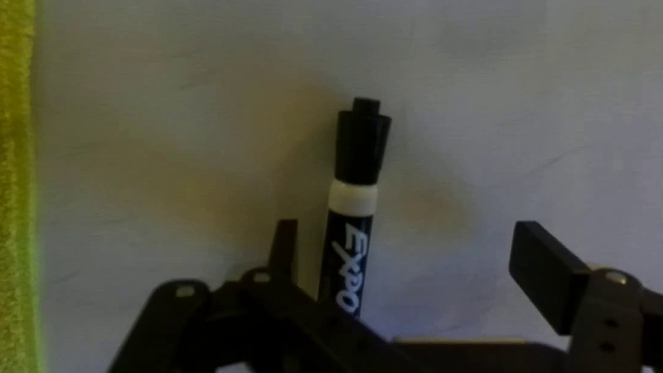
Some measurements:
the spot at pixel (197, 242) camera range: 167 mm
pixel of the marker: (352, 201)
the spot at pixel (501, 311) distance from lens: 186 mm
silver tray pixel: Not visible
